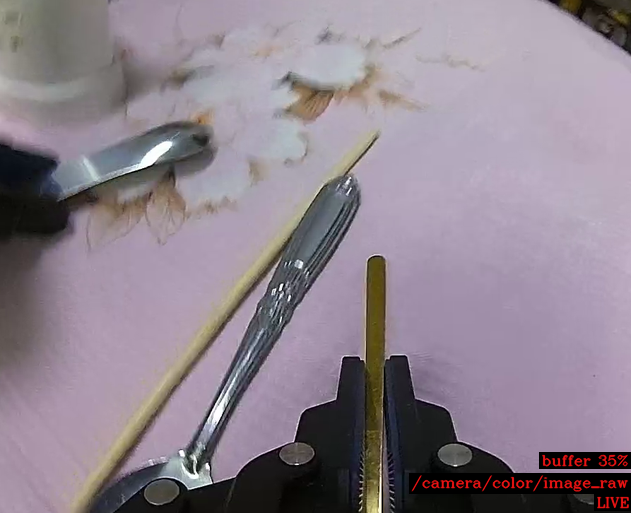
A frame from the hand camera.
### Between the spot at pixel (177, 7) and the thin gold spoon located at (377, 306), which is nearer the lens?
the thin gold spoon located at (377, 306)

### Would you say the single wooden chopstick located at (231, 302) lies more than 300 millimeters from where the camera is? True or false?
false

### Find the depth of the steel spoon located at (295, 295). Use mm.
approx. 140 millimeters

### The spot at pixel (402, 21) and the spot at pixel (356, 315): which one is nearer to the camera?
the spot at pixel (356, 315)

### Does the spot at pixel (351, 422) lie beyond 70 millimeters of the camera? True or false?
true

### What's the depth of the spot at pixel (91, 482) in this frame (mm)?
approx. 100 millimeters

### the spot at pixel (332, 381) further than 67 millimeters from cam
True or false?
true

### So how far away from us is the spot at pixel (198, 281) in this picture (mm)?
approx. 143 millimeters

